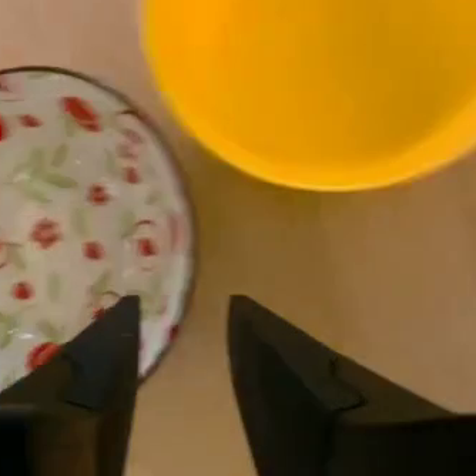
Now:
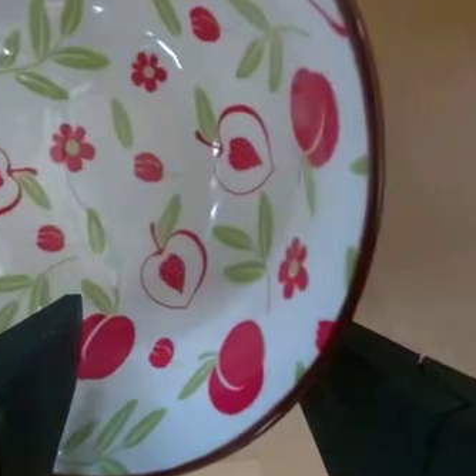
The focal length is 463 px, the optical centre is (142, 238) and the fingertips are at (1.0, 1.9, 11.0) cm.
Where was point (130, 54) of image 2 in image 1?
[89, 183]
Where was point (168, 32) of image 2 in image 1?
[111, 175]
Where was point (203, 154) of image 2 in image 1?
[125, 246]
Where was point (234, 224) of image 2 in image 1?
[139, 287]
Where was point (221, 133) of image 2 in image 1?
[136, 234]
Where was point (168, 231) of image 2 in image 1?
[101, 291]
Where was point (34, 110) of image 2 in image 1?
[26, 208]
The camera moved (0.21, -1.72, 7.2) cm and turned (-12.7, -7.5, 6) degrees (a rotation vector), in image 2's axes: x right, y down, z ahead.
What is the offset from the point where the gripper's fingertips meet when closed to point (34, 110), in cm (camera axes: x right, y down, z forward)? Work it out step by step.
In image 1: (26, 208)
Lens distortion: small
With the camera's turn undone = (26, 208) rotated by (12.7, 7.5, -6) degrees = (78, 113)
Parallax in x = 78 - 34 = 44 px
Pixels from centre = 78 - 142 = -64 px
Depth = (focal length * move right - pixels from centre * move ahead) / parallax = (463 * 0.21 - (-64) * 7.2) / 44 = (97.23 - (-460.8)) / 44 = 558.03 / 44 = 12.7 cm
Right of the camera = (x - centre x) * depth / focal length = (34 - 142) * 12.7 / 463 = -3.0 cm
Down from the camera = (y - centre y) * depth / focal length = (110 - 238) * 12.7 / 463 = -3.5 cm
Offset = (right, down, depth) - fingertips = (-3.0, -3.5, 12.7) - (1.0, 1.9, 11.0) = (-4.0, -5.4, 1.7) cm
Would closing now pinch that exact spot? no
